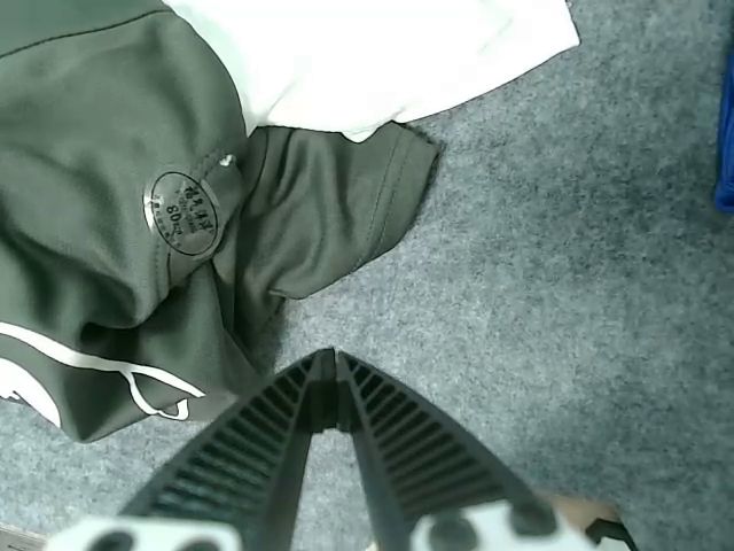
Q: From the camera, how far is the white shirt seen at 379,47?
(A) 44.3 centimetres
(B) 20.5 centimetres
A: (B) 20.5 centimetres
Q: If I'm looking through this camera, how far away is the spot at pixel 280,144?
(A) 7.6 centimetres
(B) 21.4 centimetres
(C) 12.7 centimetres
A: (B) 21.4 centimetres
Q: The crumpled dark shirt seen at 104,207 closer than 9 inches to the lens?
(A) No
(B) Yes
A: (B) Yes
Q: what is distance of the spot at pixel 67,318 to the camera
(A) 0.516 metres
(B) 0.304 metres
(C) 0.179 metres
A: (C) 0.179 metres
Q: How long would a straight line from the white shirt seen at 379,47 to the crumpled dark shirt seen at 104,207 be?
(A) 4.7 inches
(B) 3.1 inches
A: (A) 4.7 inches
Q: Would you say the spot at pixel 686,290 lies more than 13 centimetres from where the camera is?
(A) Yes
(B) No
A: (A) Yes
